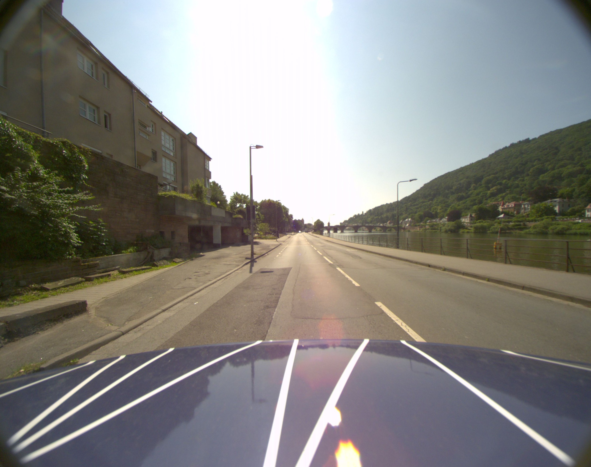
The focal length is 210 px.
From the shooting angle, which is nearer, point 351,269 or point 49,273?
point 49,273

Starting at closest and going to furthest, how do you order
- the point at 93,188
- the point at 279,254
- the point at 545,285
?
the point at 545,285
the point at 93,188
the point at 279,254

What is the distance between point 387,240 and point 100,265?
68.0ft

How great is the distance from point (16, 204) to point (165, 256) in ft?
22.4

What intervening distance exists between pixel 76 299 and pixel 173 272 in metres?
3.94

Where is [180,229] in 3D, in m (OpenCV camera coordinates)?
(-8.49, -0.45, 15.10)

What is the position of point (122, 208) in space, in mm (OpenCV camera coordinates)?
(-8567, -1361, 10212)

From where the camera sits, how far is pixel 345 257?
51.0ft

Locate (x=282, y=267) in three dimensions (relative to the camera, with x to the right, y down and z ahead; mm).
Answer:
(-725, 1649, 10694)

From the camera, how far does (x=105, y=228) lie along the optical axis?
9.28 m

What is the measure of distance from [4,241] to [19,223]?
0.53 metres

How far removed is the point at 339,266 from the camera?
1099 centimetres

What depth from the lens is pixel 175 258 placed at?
12566 millimetres

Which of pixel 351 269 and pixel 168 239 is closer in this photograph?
pixel 351 269

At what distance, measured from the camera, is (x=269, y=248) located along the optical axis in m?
24.2

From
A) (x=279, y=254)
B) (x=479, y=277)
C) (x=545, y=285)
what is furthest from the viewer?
(x=279, y=254)

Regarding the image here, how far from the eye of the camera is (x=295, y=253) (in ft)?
57.1

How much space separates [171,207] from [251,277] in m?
8.80

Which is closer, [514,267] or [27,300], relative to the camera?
[27,300]

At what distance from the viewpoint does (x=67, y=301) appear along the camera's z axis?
5321mm

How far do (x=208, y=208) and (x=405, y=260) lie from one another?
15.5 metres

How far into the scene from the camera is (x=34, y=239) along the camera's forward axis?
5683 mm

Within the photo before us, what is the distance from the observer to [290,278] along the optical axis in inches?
317
